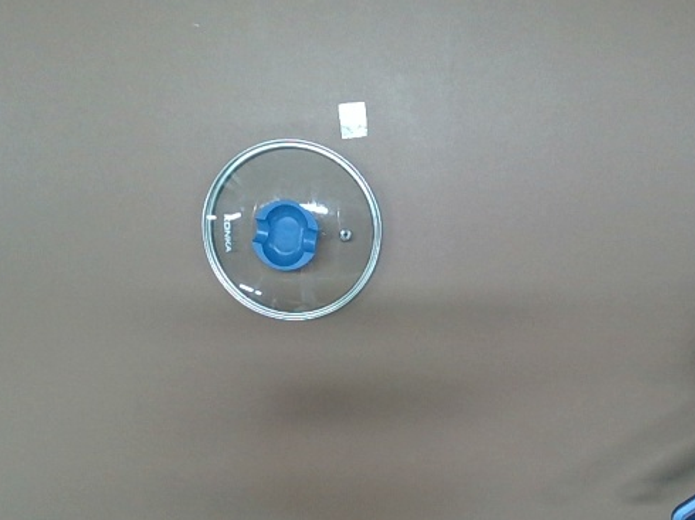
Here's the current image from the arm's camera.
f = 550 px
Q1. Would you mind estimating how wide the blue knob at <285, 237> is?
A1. About 5.6 centimetres across.

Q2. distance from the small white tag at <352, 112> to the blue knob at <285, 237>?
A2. roughly 13.0 centimetres

